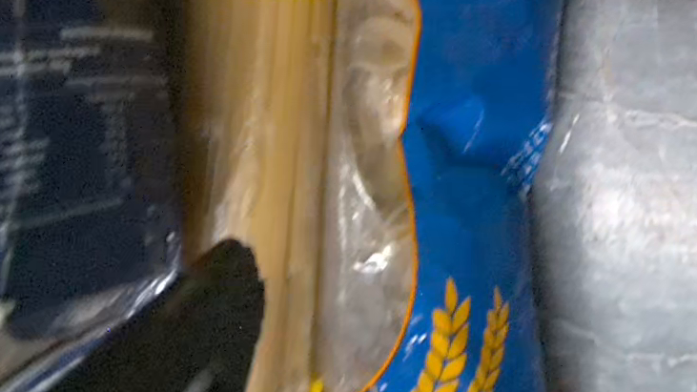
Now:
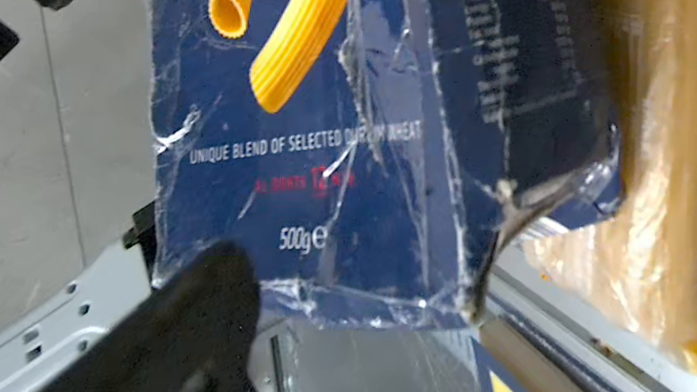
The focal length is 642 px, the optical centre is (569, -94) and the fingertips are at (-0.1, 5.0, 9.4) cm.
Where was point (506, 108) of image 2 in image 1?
[15, 221]
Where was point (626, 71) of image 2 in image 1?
[201, 178]
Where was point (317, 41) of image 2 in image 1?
out of view
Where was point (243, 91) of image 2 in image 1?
out of view
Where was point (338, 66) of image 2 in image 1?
out of view
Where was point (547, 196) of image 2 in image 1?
[73, 325]
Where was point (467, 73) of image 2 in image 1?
out of view
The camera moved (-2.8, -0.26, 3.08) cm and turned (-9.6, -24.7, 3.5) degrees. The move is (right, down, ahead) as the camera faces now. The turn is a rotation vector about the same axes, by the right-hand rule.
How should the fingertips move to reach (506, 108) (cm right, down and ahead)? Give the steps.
Same point in image 1: (15, 221)
Lens distortion: small
Corrected for the turn = (15, 221) rotated by (9.6, 24.7, -3.5) degrees = (412, 65)
Disparity in x = 412 - 506 = -94 px
Pixels from centre = 412 - 569 = -157 px
Depth = (focal length · move right - pixels from centre · move ahead) / disparity = (642 · (-2.8) - (-157) · 3.08) / (-94) = (-1797.6 - (-483.56)) / (-94) = -1314.04 / (-94) = 14.0 cm
Right of the camera ≈ -1.4 cm
Down from the camera ≈ 4.1 cm
Offset = (right, down, depth) - fingertips = (-1.4, 4.1, 14.0) - (-0.1, 5.0, 9.4) = (-1.3, -0.9, 4.6) cm
Between the fingers? no
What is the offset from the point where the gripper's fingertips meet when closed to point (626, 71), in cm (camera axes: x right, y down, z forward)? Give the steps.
Same point in image 1: (201, 178)
Lens distortion: small
Corrected for the turn = (201, 178) rotated by (9.6, 24.7, -3.5) degrees = (532, 43)
Disparity in x = 532 - 626 = -94 px
Pixels from centre = 532 - 569 = -37 px
Depth = (focal length · move right - pixels from centre · move ahead) / disparity = (642 · (-2.8) - (-37) · 3.08) / (-94) = (-1797.6 - (-113.96)) / (-94) = -1683.64 / (-94) = 17.9 cm
Right of the camera ≈ 1.6 cm
Down from the camera ≈ 4.3 cm
Offset = (right, down, depth) - fingertips = (1.6, 4.3, 17.9) - (-0.1, 5.0, 9.4) = (1.7, -0.7, 8.5) cm
Between the fingers? no
